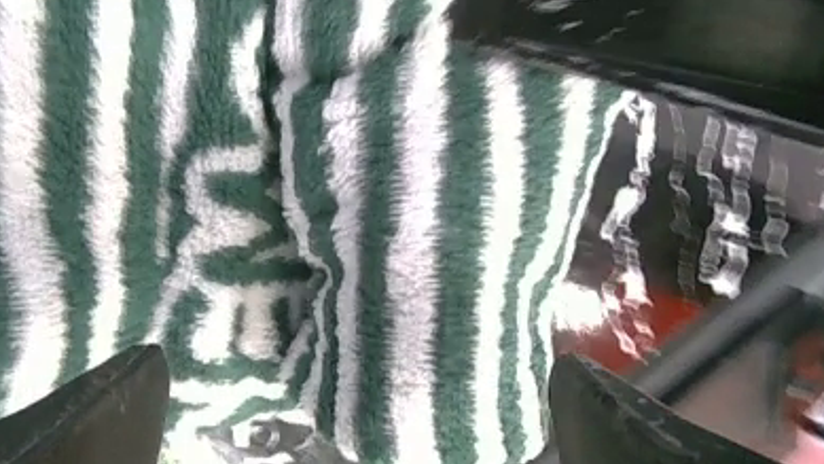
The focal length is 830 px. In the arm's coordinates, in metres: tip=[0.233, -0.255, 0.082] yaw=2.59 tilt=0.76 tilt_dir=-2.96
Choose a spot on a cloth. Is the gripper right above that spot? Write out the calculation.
Cloth: at (75, 66)
Where the gripper would land: (202, 259)
Offset right in the image ≈ -0.023 m
Offset up in the image ≈ 0.047 m
Image right, in the arm's axes = (cos(yaw), sin(yaw)) = (cos(2.59), sin(2.59)) = (-0.852, 0.524)
Image up, in the arm's axes = (-sin(yaw), cos(yaw)) = (-0.524, -0.852)
Move = offset right × image right + offset up × image up = -0.023 × (-0.852, 0.524) + 0.047 × (-0.524, -0.852) = (-0.005, -0.052) m
New position = tip + move = (0.233, -0.255) + (-0.005, -0.052) = (0.228, -0.307) m
Length of the move = √((-0.005)² + (-0.052)²) = 0.052 m
Lined up (within 0.02 m)? 0.052 ≥ 0.02, so no
